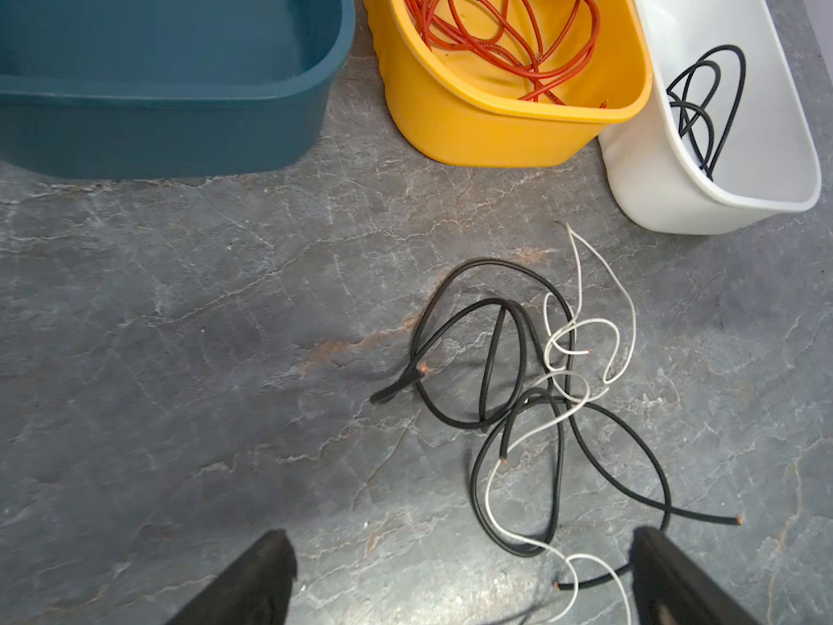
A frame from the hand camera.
Comparing the white plastic tub at column 766, row 176 with the teal bin at column 213, row 65, the object closer to the gripper's fingertips is the teal bin.
Given the location of the yellow bin at column 459, row 115, the move that brings the teal bin at column 213, row 65 there in camera terms is 0.127 m right, 0.028 m down and 0.007 m back.
